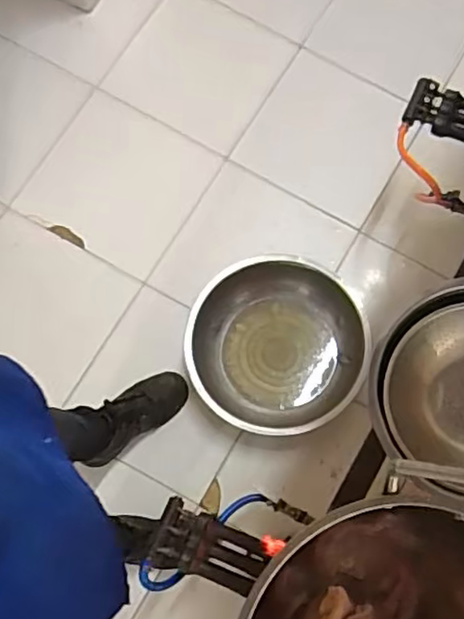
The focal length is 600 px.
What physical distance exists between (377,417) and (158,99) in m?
1.033

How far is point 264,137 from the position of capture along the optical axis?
1.595m

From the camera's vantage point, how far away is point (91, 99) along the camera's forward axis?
1.651 meters

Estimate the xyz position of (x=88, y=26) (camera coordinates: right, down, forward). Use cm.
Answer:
(-34.1, -69.5, 167.1)

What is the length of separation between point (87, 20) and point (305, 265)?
85.8cm

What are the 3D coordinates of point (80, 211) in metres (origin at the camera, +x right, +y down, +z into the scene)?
(-0.353, -0.227, 1.578)

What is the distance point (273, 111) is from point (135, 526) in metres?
1.067

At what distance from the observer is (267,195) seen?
5.111 feet

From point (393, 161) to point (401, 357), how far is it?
24.85 inches

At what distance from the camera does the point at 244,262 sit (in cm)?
141.1

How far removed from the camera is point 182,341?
4.806 ft

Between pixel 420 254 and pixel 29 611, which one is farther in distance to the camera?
pixel 420 254

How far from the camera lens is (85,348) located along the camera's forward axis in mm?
1495

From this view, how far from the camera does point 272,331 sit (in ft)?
4.791

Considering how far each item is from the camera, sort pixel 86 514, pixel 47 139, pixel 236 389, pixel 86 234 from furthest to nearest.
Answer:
pixel 47 139
pixel 86 234
pixel 236 389
pixel 86 514

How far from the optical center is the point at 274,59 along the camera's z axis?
1.667 metres

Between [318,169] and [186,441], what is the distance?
742 mm

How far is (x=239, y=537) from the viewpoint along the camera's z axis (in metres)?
1.014

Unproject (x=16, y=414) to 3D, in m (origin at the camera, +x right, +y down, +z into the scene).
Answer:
(-0.246, 0.127, 0.744)

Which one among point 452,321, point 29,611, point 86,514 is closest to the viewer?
point 29,611

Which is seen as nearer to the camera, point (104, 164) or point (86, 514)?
point (86, 514)

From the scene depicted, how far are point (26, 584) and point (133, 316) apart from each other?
0.992 m

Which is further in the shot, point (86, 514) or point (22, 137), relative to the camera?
point (22, 137)
